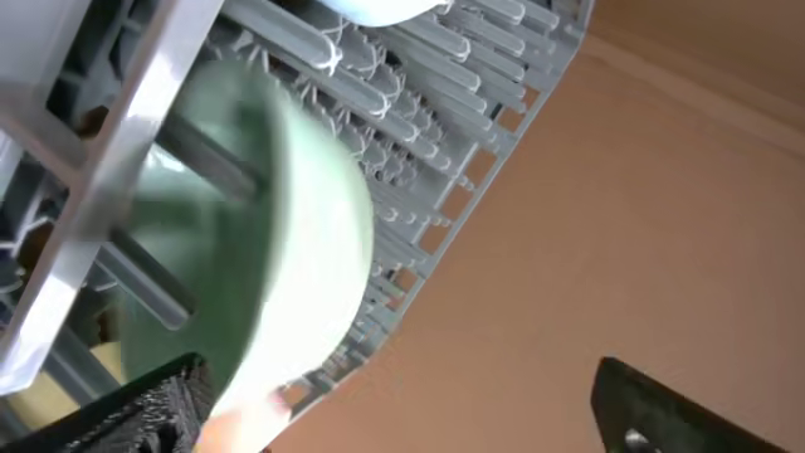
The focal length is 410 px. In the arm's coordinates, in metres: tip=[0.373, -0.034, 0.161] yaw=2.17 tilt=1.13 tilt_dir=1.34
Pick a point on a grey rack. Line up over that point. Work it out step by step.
Grey rack: pixel (428, 113)
Where the gripper would land: (15, 85)
Gap right in the image ≈ 0.218 m
Gap up in the image ≈ -0.212 m
Image right, in the arm's axes = (cos(yaw), sin(yaw)) = (cos(2.17), sin(2.17)) = (-0.564, 0.826)
Image up, in the arm's axes = (-sin(yaw), cos(yaw)) = (-0.826, -0.564)
Move = gap right × image right + gap up × image up = 0.218 × (-0.564, 0.826) + (-0.212) × (-0.826, -0.564) = (0.052, 0.300) m
New position = tip + move = (0.373, -0.034) + (0.052, 0.300) = (0.425, 0.266) m
Length of the move = √(0.052² + 0.300²) = 0.304 m
Already lined up (within 0.02 m)? 0.304 ≥ 0.02, so no
